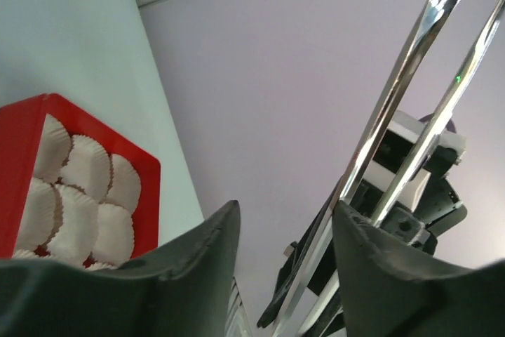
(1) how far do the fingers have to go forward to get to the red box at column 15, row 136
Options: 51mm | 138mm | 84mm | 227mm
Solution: 138mm
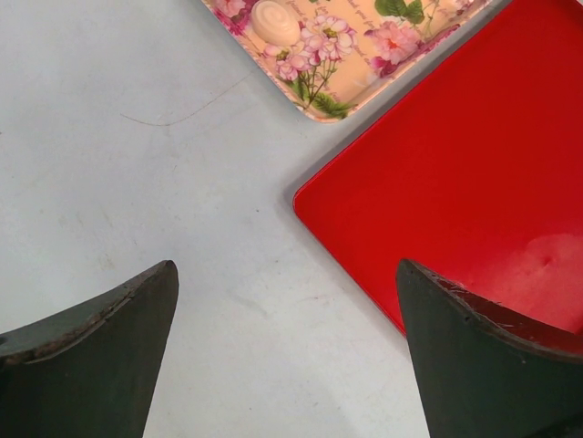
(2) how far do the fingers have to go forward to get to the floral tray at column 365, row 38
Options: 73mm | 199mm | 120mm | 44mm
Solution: 199mm
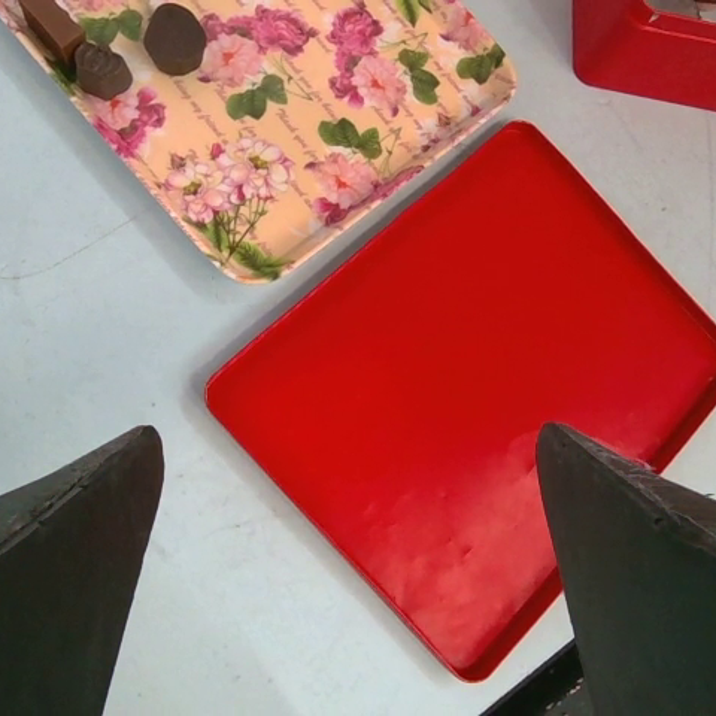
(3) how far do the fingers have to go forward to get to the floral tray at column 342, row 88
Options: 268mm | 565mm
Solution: 268mm
